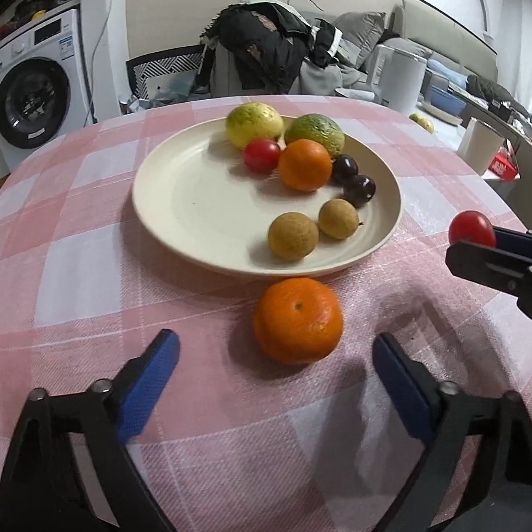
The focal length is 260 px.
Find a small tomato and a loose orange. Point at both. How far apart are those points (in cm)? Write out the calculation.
Small tomato: at (261, 155), depth ≈ 19.1 cm
Loose orange: at (297, 319), depth ≈ 10.3 cm
Gap in the image plane ≈ 10.8 cm
Depth gap = 19.1 − 10.3 = 8.8 cm
Total distance = √(gap in the image plane² + depth gap²) = √(10.8² + 8.8²) = 13.9 cm
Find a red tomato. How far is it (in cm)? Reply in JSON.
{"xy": [472, 228], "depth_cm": 10.1}
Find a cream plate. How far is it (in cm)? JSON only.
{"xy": [197, 206], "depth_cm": 17.8}
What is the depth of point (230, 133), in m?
0.206
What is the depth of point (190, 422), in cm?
9.8
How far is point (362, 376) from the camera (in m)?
0.116
